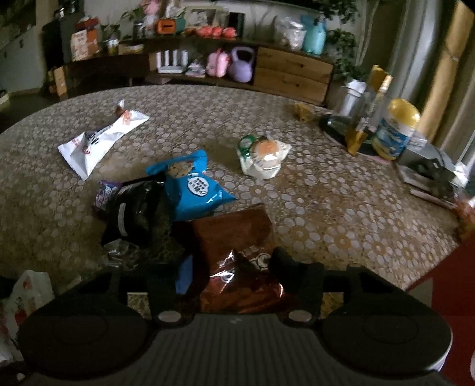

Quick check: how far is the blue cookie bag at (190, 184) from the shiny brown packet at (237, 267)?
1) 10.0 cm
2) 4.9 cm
1) 10.0 cm
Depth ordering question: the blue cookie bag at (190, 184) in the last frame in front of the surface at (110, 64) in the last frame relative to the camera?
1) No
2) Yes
2) Yes
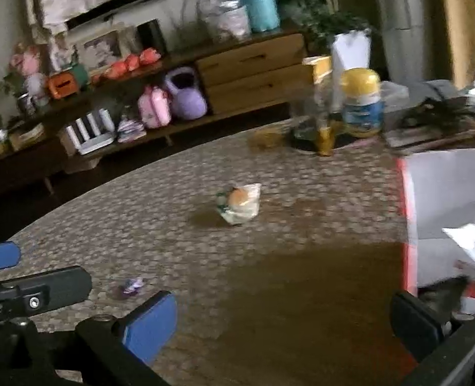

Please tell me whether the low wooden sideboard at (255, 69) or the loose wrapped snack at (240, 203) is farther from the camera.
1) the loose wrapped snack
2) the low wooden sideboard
2) the low wooden sideboard
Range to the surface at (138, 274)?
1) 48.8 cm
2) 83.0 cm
1) 48.8 cm
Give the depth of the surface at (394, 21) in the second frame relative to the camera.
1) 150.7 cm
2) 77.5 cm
1) 150.7 cm
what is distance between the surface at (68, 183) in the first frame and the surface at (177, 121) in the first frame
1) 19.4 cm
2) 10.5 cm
1) 19.4 cm
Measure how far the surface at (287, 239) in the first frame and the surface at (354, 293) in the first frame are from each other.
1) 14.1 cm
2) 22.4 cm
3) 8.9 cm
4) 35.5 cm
1) 14.1 cm
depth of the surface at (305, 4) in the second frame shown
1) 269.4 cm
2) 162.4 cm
2) 162.4 cm
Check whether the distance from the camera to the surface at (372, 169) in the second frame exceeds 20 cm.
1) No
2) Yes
2) Yes
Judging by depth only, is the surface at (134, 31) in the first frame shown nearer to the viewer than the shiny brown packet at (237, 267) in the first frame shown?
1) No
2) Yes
1) No
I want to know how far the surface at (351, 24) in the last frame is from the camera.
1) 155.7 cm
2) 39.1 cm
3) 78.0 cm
1) 155.7 cm
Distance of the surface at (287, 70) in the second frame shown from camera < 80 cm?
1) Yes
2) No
2) No
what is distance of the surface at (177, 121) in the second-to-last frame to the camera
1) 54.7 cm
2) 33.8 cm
2) 33.8 cm
